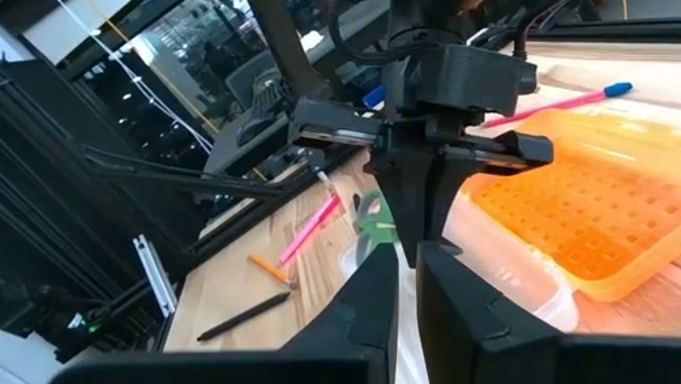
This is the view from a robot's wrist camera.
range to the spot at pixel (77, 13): 133.8 inches.
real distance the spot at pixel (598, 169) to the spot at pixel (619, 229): 3.0 inches.
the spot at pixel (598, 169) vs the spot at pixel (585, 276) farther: The spot at pixel (598, 169).
